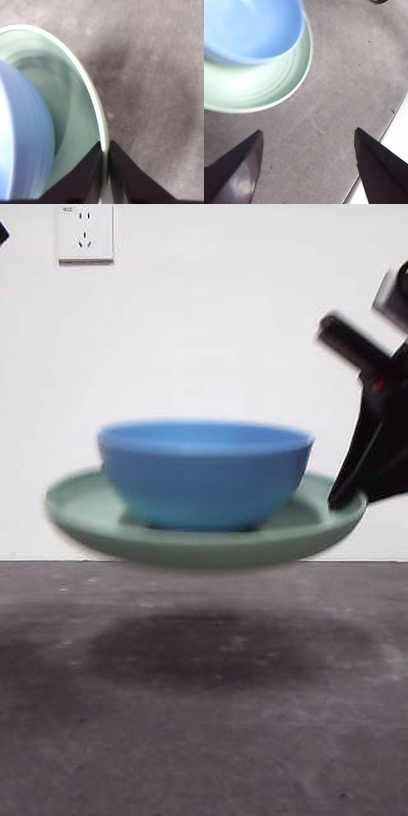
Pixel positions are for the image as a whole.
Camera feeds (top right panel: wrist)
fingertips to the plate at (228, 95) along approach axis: 0.152 meters.
